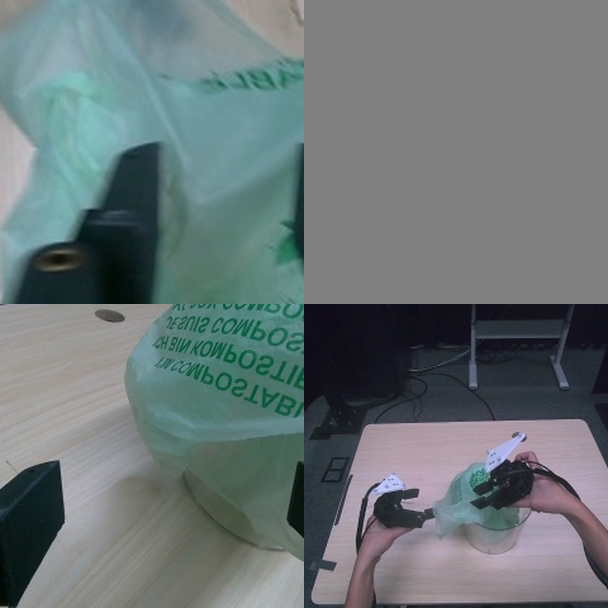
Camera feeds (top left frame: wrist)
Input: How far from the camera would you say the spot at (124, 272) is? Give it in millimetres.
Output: Roughly 75 millimetres
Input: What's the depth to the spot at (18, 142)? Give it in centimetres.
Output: Roughly 31.0 centimetres
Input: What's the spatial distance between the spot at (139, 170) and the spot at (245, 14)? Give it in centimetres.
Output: Roughly 27.0 centimetres
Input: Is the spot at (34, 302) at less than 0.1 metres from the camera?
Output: Yes
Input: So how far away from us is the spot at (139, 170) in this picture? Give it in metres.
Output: Roughly 0.093 metres
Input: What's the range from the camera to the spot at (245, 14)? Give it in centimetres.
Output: Roughly 33.4 centimetres
